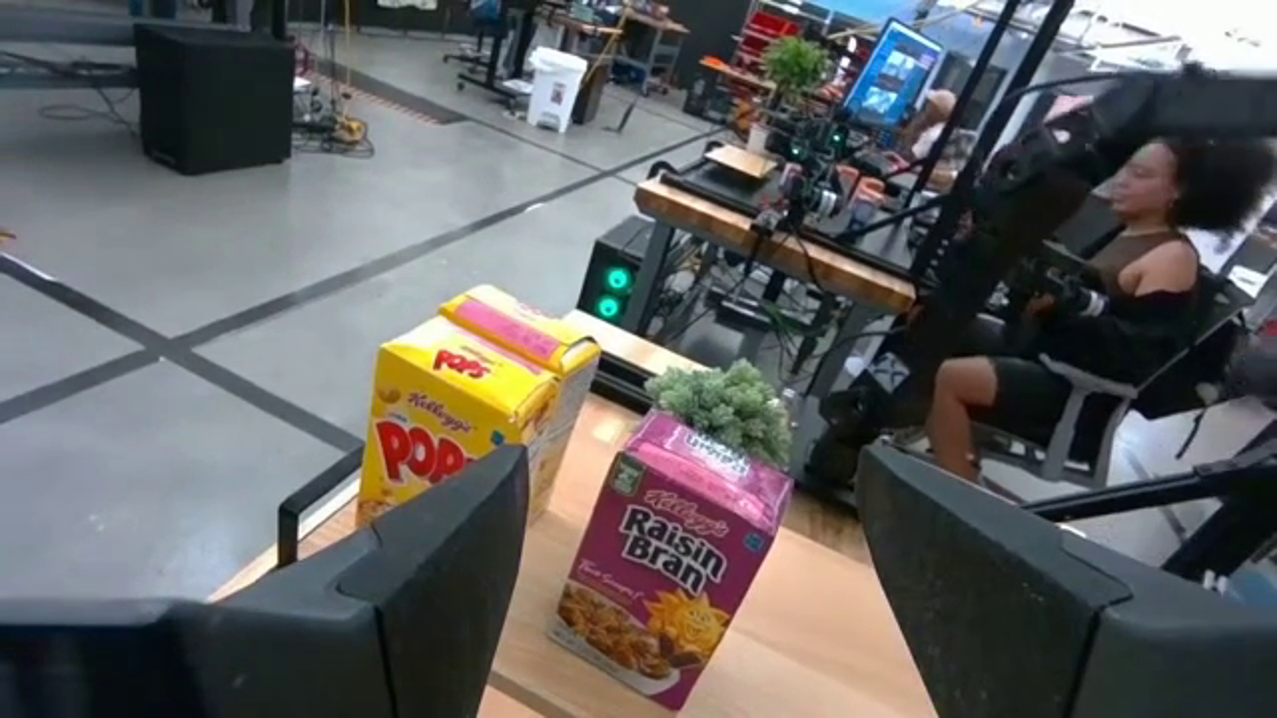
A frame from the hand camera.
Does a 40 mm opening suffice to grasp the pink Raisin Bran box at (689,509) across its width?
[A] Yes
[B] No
B
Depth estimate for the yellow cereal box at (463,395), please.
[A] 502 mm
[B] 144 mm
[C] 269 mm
C
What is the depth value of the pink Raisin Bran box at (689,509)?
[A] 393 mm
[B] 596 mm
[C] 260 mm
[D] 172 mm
C
